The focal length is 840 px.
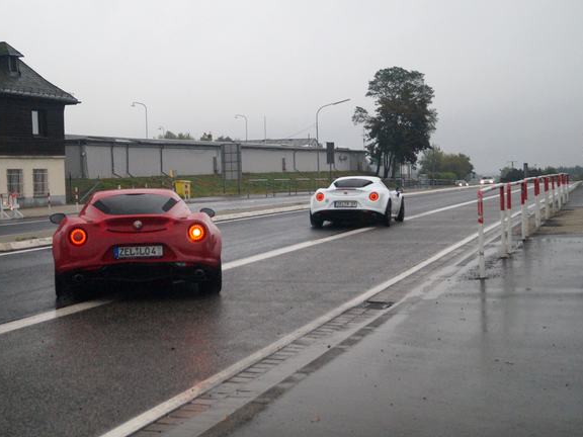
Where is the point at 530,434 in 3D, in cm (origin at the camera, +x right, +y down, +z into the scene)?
(132, 119, 465)

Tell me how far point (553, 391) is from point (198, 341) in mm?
3196

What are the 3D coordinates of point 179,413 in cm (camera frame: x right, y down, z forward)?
(-69, 120, 518)

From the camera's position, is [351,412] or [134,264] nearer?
[351,412]

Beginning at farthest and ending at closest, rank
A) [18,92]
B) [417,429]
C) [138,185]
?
[138,185], [18,92], [417,429]

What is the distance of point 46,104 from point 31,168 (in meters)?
3.79

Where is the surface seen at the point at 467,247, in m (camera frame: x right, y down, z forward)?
(3.29, 0.54, 15.80)

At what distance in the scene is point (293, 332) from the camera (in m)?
7.83

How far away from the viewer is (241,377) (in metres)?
6.07

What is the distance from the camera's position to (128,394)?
5.65 metres

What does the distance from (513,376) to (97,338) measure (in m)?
3.76

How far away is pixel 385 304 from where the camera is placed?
30.7 feet

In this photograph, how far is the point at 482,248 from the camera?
11.0m

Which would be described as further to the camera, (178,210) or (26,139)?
(26,139)

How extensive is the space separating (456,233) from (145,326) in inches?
485

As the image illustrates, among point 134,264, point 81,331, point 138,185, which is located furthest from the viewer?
point 138,185

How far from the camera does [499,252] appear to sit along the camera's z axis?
14173mm

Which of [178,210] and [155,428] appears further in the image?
[178,210]

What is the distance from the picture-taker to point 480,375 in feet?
19.6

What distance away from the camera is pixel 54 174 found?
4767cm

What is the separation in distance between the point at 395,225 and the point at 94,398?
17.5 m

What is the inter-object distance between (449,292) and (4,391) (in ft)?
18.8

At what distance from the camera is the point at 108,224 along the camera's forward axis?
971 cm
